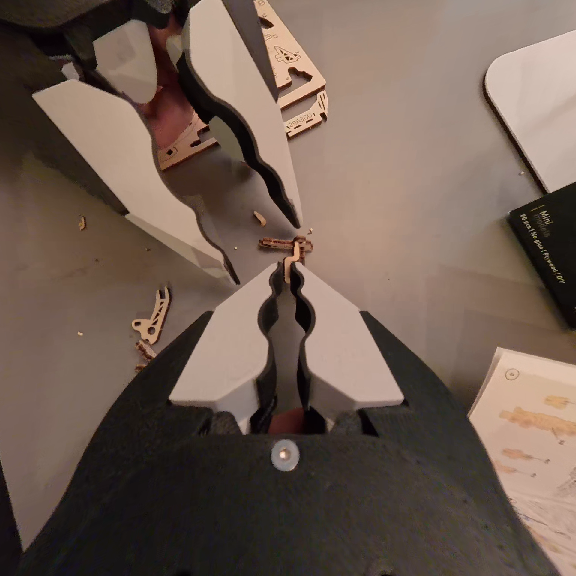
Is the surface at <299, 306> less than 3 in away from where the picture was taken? nope
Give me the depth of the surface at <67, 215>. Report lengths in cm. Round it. about 16 cm
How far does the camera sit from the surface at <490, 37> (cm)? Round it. about 20 cm
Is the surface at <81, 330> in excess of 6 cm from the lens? yep
